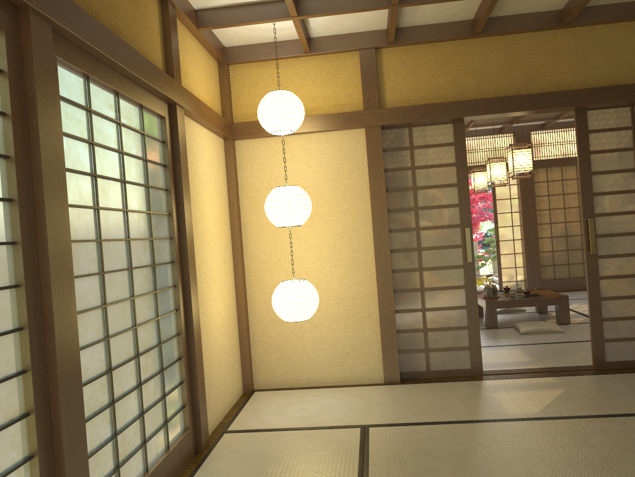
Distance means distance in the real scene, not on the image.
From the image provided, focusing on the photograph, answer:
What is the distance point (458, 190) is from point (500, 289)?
5729 mm

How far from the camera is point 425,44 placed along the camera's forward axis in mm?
4735

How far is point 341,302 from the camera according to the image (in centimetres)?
483

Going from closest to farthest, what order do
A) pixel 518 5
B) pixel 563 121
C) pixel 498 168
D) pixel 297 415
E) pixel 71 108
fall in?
pixel 71 108 < pixel 297 415 < pixel 518 5 < pixel 498 168 < pixel 563 121

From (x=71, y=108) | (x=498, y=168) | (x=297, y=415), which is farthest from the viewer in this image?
(x=498, y=168)

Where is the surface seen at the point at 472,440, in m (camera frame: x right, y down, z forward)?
(0.94, 1.23, 3.35)

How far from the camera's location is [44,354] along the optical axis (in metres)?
2.00

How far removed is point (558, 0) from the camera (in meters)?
4.36

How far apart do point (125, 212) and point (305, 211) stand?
154 centimetres

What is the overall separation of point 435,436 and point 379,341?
1.41 metres

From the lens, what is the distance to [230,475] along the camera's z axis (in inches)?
123

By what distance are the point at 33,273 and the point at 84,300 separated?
0.42 metres

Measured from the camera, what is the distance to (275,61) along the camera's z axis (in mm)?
4866

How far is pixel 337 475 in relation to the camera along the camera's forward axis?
3.01 metres

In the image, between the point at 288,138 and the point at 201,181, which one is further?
the point at 288,138

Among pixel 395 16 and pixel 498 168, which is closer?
pixel 395 16

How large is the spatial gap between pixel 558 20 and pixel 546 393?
9.89 ft

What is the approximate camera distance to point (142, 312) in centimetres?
293

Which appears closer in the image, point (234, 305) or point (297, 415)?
point (297, 415)

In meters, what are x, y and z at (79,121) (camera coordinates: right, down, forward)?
(-1.05, -0.52, 2.43)

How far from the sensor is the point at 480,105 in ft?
15.2

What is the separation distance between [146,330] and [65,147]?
3.63 feet

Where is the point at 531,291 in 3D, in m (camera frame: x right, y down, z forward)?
(2.91, 0.72, 7.48)
